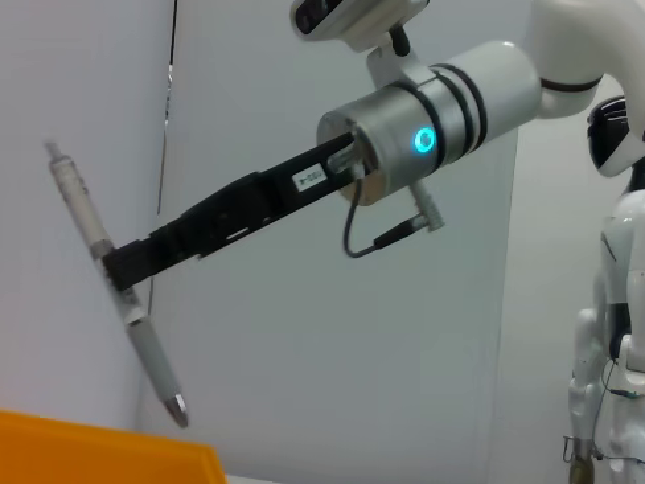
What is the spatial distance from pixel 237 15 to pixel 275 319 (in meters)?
0.34

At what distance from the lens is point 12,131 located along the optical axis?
0.65 meters

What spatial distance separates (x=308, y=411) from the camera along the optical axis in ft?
2.89

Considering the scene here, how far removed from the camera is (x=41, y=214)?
0.69 meters

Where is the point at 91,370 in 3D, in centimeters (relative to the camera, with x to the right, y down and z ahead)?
(-22.8, 12.8, 80.5)

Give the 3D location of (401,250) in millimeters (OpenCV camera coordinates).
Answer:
(84, 9, 863)

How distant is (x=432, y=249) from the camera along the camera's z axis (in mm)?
857

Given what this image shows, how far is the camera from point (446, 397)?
2.798 feet

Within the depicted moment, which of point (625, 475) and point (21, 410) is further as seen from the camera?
point (625, 475)

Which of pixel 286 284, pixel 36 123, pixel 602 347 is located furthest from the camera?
pixel 602 347

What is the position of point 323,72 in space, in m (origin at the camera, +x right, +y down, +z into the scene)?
(0.001, -0.187, 0.883)

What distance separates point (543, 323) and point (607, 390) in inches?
19.38

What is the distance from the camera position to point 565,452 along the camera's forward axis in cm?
226.2

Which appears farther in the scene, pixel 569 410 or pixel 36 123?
pixel 569 410

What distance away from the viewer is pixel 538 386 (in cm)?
232.0

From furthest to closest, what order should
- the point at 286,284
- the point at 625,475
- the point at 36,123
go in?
the point at 625,475 → the point at 286,284 → the point at 36,123

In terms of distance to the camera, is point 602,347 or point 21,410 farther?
point 602,347

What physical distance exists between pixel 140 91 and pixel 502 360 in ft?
5.69

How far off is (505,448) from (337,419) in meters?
1.61

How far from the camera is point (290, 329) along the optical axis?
88.8cm

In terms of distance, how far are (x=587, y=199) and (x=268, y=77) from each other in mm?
1596

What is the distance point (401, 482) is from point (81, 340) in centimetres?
36.2

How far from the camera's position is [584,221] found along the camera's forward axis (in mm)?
2275
